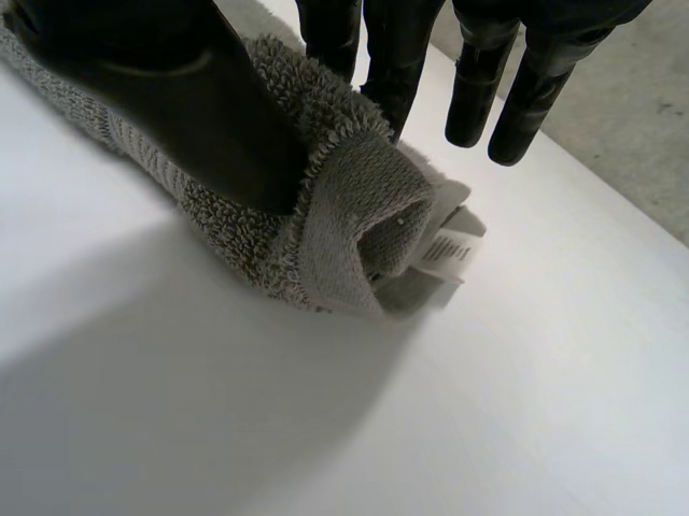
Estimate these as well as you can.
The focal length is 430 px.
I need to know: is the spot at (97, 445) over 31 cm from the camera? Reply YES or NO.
NO
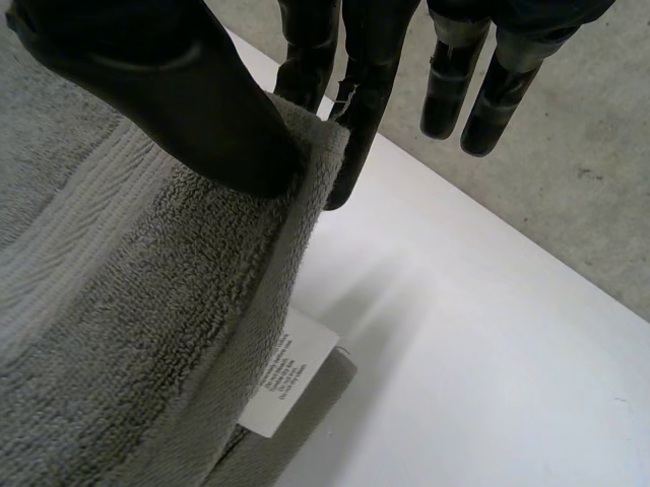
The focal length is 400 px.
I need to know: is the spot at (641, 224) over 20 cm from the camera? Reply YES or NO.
YES
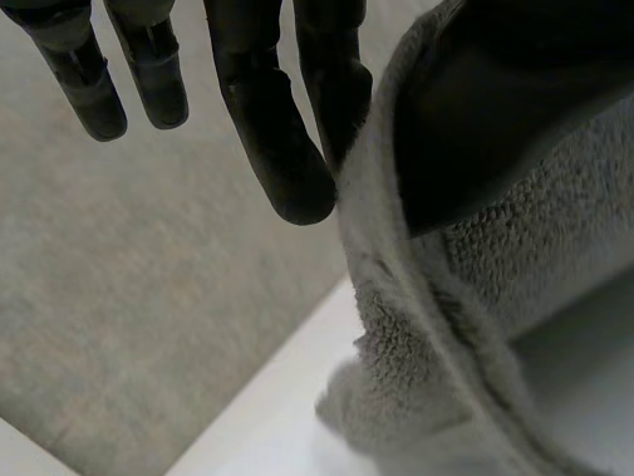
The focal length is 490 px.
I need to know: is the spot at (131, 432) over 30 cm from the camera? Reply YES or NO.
YES
